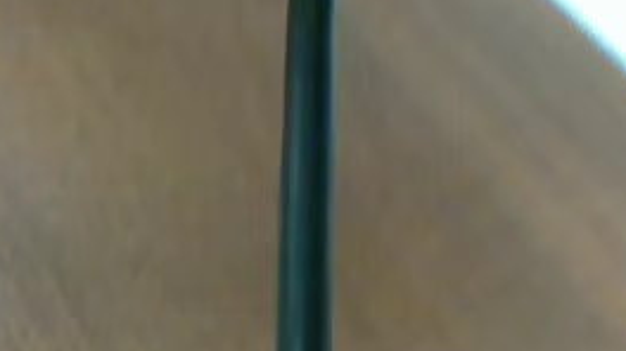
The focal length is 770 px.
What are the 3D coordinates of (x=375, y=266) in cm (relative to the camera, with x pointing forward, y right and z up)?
(40.5, 3.3, -4.7)

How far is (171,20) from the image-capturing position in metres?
0.483

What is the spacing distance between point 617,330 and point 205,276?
21.5 centimetres

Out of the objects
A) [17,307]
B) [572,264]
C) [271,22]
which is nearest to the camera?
[17,307]

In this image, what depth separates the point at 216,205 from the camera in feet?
1.356

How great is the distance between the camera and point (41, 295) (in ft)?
1.221

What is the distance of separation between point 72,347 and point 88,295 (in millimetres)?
27

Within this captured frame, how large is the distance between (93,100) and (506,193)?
0.243m

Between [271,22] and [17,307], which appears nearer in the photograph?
[17,307]

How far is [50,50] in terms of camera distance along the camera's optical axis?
456mm

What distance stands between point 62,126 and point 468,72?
0.251 metres

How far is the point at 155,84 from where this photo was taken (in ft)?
1.486

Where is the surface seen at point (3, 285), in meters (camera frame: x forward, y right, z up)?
(0.372, -0.149, -0.053)

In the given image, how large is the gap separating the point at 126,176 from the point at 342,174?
0.390 ft

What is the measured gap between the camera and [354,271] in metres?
0.403

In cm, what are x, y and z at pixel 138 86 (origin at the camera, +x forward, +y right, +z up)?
(45.0, -10.2, 5.2)

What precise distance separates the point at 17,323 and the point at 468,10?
34.6 cm

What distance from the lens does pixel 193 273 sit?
15.34 inches

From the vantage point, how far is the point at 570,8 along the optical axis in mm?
538

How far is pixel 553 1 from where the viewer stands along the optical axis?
54.3 cm

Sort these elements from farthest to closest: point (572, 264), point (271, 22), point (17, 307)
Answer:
point (271, 22), point (572, 264), point (17, 307)

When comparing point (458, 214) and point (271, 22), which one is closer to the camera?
point (458, 214)
